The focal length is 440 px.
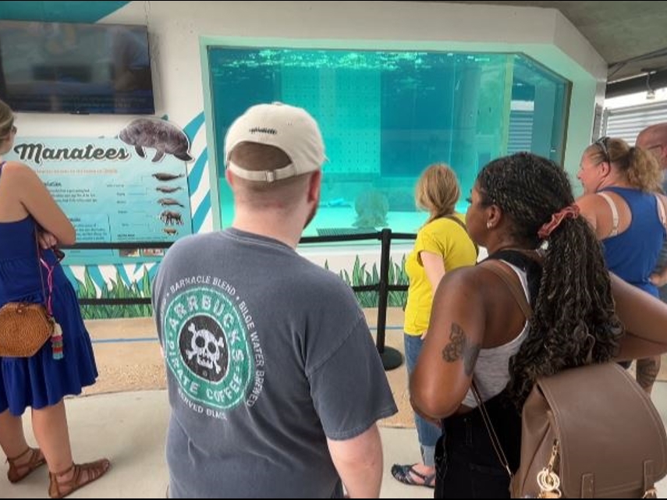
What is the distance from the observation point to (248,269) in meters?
0.83

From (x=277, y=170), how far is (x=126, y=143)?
3.37 meters

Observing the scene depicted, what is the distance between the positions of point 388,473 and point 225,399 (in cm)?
145

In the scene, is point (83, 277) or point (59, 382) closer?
point (59, 382)

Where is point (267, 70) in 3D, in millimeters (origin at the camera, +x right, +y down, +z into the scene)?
(-739, -2038, 5034)

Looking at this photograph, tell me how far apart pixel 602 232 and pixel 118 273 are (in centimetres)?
382

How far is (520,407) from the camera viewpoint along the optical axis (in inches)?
40.6

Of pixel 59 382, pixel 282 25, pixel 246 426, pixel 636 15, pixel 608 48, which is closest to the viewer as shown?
pixel 246 426

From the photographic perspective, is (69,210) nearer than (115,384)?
No

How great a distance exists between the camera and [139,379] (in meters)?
3.03

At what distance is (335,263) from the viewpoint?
4.31 metres

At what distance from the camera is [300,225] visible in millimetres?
907

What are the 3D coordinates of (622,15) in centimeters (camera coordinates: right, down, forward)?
(216, -175, 323)

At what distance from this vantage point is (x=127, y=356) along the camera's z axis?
3.38 metres

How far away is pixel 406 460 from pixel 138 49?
3434mm

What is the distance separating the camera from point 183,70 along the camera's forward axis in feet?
11.9

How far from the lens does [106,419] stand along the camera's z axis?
255 cm

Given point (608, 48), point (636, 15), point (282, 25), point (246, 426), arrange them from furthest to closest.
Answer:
point (608, 48) > point (282, 25) > point (636, 15) > point (246, 426)

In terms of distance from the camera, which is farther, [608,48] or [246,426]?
[608,48]

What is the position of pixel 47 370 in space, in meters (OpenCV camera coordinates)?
(-1.12, 0.47, 1.77)

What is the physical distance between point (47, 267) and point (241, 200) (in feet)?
4.18

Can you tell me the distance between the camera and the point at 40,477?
6.60 ft

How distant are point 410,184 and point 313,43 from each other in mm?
2609
